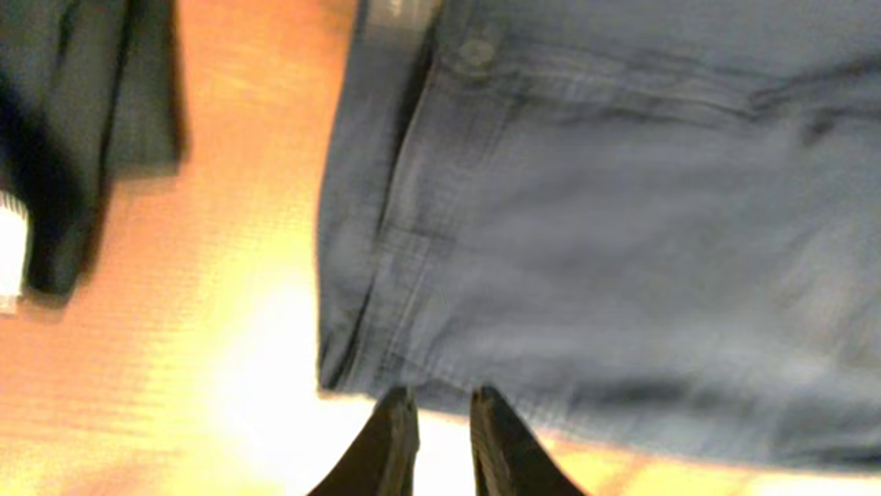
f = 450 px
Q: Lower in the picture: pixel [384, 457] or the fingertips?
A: pixel [384, 457]
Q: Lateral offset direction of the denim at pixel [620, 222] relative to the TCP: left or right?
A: right
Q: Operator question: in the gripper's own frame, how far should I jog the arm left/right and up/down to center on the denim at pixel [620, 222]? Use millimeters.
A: right by 103; down by 28
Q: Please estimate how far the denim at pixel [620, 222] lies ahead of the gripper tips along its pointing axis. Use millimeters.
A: 170
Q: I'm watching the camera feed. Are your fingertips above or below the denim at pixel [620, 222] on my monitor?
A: below
